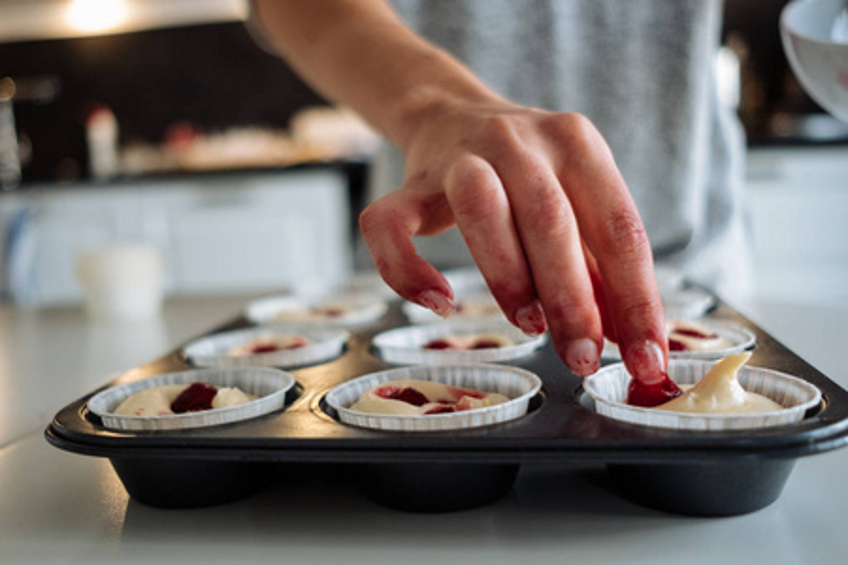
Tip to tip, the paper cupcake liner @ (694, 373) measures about 7.0cm.
